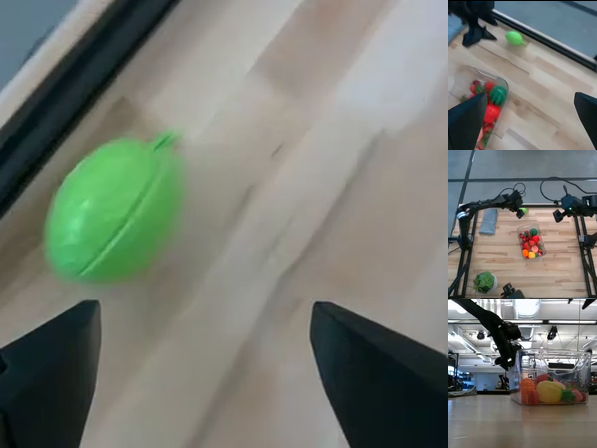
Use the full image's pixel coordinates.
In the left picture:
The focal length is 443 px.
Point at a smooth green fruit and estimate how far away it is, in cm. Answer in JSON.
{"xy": [113, 210], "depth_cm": 17.4}
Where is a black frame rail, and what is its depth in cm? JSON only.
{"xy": [0, 198], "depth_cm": 20.5}
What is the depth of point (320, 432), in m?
0.204
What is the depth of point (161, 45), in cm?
23.6
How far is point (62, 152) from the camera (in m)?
0.220
